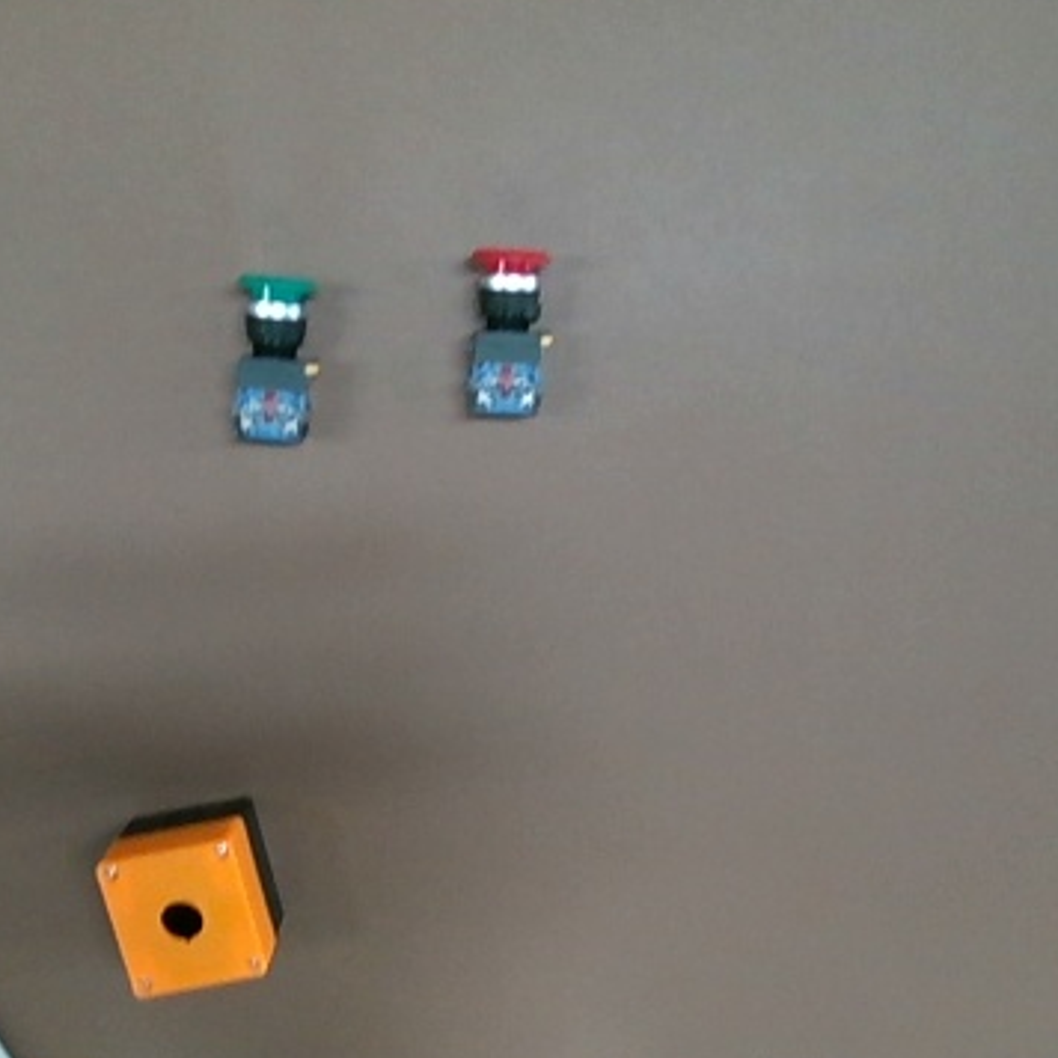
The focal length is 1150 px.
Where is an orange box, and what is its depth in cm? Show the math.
Position in the image: (185, 884)
Endpoints: (171, 811), (209, 985)
Span in pixels = sqrt((209 - 171)^2 + (985 - 811)^2) = 178 px
Actual span: about 9.7 cm
Distance = focal length * actual span / span in pixels = 1150 * 9.7 / 178 = 62.7 cm
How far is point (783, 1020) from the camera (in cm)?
69.0
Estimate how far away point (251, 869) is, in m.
0.610
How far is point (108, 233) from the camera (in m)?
0.563
